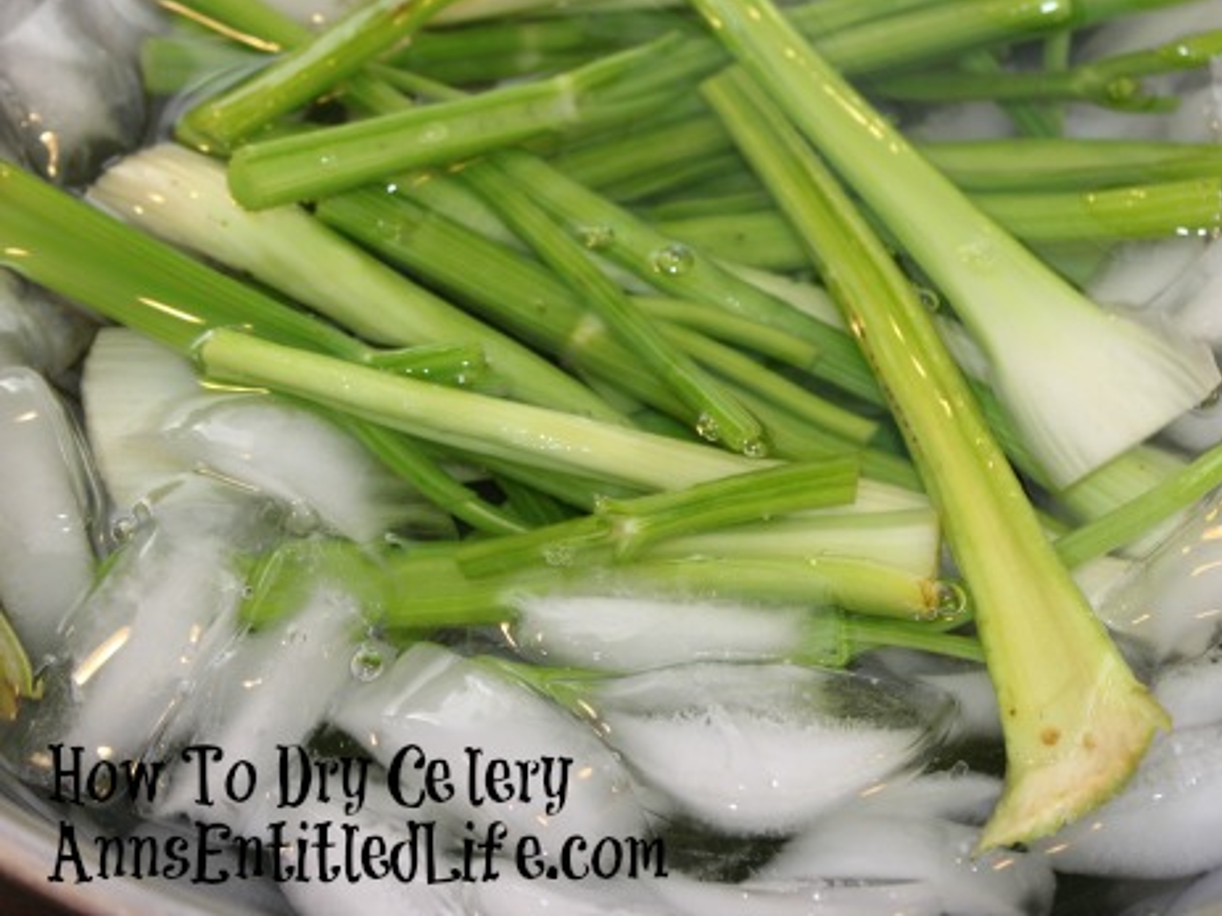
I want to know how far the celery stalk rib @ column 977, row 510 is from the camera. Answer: 435 millimetres
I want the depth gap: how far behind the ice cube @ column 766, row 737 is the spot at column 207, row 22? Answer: 98 millimetres
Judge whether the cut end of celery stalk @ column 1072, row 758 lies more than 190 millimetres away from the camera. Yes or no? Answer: Yes
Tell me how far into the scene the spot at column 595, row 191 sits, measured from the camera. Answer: 491 millimetres
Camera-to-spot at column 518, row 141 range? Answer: 484 millimetres
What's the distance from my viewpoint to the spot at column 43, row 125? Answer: 506 millimetres
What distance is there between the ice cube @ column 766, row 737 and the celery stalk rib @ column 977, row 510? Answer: 57 millimetres
